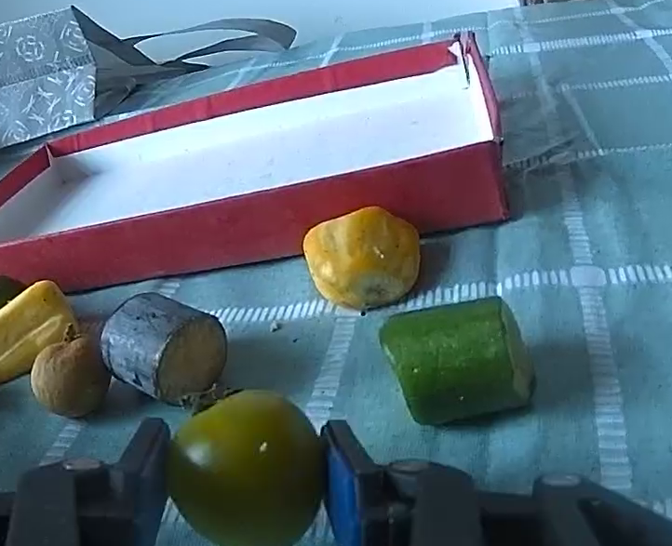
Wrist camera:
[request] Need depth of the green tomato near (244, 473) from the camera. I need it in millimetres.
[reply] 117 mm
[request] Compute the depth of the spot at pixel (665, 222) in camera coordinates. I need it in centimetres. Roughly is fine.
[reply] 25 cm
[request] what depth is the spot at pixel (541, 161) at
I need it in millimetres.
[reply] 321 mm
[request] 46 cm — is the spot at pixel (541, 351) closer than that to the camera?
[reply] yes
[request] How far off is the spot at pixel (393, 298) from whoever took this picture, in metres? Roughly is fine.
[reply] 0.25 m
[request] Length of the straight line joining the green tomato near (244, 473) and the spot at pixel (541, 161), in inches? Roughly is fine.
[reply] 10 in
